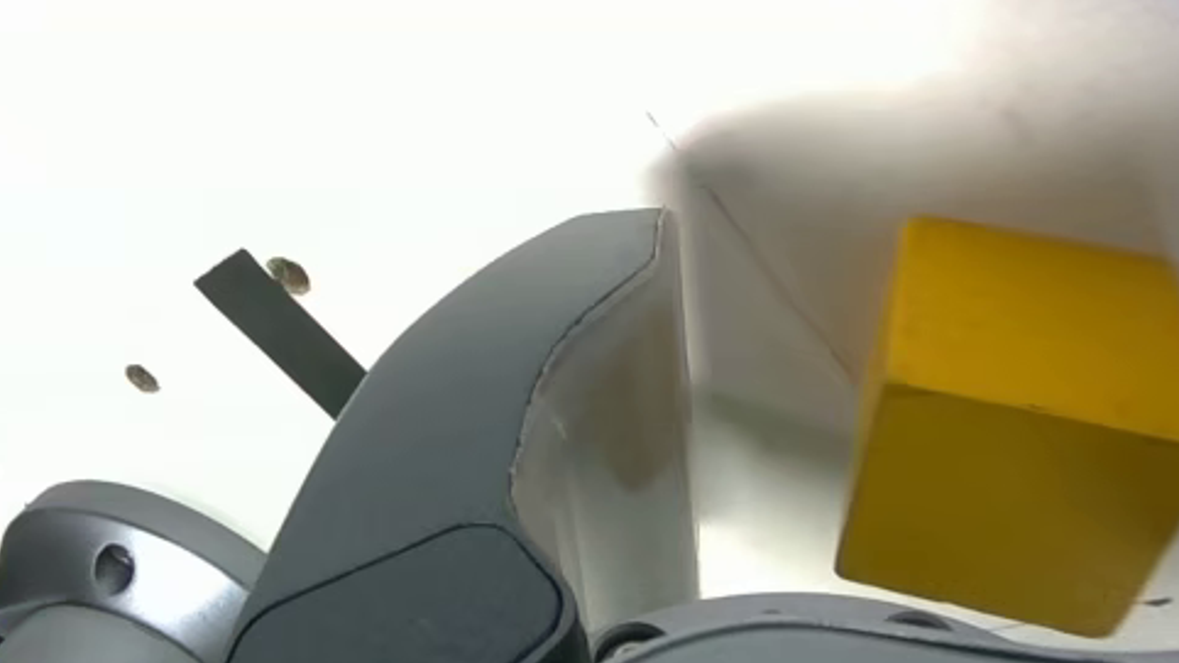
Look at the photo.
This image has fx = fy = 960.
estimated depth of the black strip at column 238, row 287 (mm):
197
